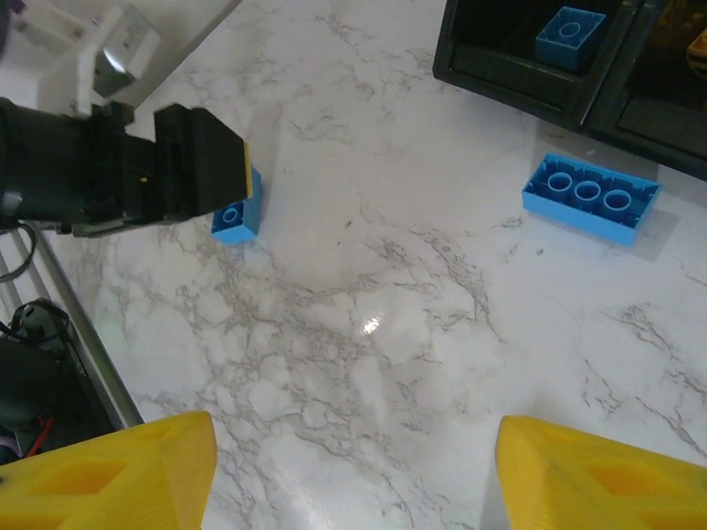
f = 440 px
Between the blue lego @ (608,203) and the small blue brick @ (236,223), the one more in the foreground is the blue lego.
